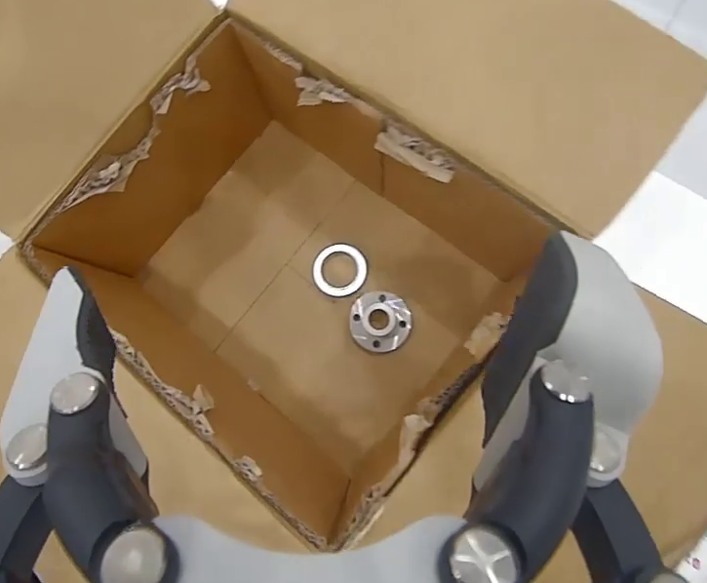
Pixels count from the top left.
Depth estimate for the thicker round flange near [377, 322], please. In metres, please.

0.437

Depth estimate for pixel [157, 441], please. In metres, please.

0.293

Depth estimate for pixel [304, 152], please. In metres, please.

0.472

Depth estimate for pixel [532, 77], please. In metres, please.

0.277

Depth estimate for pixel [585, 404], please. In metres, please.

0.080

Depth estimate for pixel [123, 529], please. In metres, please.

0.066

